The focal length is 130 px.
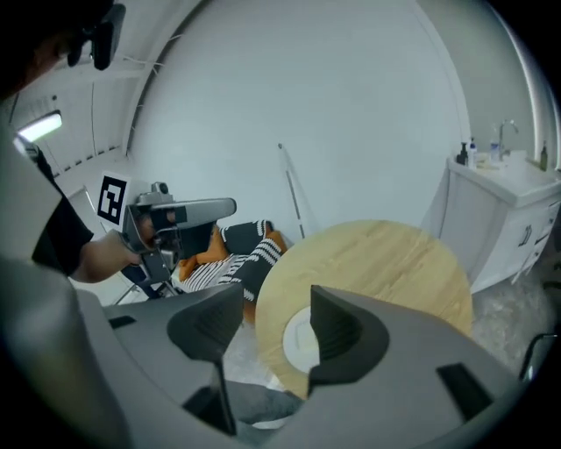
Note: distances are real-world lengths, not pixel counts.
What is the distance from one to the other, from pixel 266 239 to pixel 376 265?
0.70 metres

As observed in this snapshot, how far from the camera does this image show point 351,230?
0.42 metres

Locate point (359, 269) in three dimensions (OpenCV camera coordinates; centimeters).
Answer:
(18.6, 11.9, 28.7)

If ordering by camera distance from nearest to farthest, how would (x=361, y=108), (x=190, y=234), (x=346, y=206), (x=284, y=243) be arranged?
(x=190, y=234) < (x=361, y=108) < (x=346, y=206) < (x=284, y=243)

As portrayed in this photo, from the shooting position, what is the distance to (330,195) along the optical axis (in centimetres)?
70.0

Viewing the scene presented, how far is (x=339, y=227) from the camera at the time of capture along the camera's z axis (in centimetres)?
46.6

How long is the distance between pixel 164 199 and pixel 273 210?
29.34 inches

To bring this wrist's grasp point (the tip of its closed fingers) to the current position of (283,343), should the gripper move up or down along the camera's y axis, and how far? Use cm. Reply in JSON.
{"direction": "down", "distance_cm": 19.0}

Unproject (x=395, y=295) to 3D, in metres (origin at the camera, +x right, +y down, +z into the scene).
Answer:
(0.218, 0.144, 0.191)

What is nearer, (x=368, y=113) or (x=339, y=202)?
(x=368, y=113)

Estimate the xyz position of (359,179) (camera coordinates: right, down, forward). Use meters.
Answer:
(0.386, -0.211, 0.601)

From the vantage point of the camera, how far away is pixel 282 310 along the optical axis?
27.8cm

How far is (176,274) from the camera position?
3.749 feet

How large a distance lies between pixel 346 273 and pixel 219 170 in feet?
3.14

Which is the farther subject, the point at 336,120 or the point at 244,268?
the point at 244,268

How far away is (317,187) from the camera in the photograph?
2.304 ft

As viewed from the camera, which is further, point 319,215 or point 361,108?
point 319,215

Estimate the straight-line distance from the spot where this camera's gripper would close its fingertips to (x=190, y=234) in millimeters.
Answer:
148

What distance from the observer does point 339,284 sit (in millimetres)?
280

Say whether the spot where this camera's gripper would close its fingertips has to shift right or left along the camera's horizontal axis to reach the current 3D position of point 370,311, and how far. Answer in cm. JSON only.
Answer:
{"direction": "right", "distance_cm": 4.7}

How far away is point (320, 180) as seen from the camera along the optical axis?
0.68 m

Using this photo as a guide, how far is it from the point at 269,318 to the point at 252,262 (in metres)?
0.49

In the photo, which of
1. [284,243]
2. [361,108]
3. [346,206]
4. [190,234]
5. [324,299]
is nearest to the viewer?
[324,299]

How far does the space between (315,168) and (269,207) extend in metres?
0.39

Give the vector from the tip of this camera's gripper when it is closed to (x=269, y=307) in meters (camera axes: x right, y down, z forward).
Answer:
(-0.028, 0.164, 0.190)

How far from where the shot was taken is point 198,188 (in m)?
1.01

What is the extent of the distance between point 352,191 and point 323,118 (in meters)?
0.39
